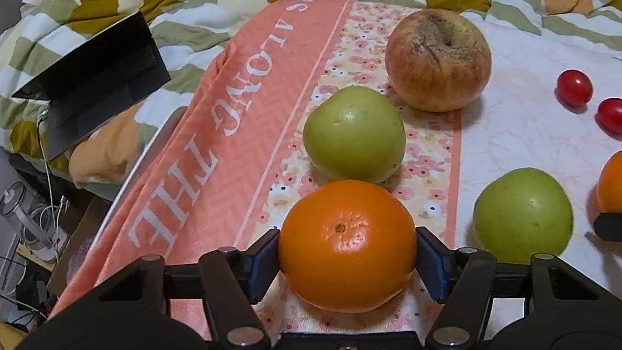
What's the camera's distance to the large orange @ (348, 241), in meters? 0.128
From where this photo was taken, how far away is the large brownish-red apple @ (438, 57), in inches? 7.7
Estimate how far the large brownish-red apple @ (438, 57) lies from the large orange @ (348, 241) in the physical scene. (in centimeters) 12.5
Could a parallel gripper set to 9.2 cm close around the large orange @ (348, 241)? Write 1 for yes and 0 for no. 1
